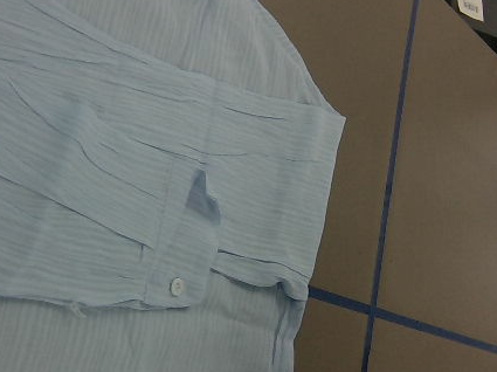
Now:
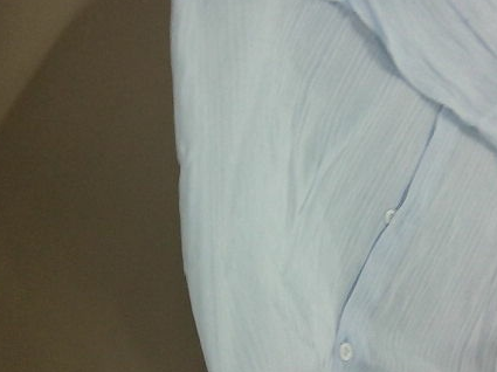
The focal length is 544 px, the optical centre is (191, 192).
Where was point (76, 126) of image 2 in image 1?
out of view
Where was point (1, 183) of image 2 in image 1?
out of view
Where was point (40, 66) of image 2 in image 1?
out of view
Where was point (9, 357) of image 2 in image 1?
out of view
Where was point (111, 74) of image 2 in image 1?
out of view
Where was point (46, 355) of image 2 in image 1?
out of view
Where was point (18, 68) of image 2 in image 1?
out of view
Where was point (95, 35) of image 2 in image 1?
out of view
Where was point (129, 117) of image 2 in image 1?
out of view
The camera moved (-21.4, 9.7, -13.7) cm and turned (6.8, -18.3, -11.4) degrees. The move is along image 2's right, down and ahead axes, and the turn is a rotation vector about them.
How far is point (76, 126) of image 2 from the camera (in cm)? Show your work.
In image 1: out of view, so can't triangulate
Depth by eye ≈ 37.4 cm
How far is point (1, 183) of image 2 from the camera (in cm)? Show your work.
In image 1: out of view, so can't triangulate
Depth by eye ≈ 35.4 cm
